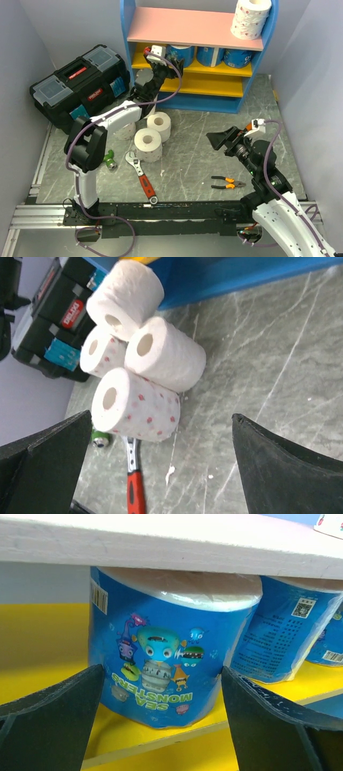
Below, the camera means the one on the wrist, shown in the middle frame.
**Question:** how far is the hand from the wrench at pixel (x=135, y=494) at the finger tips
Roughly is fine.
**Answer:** 34 cm

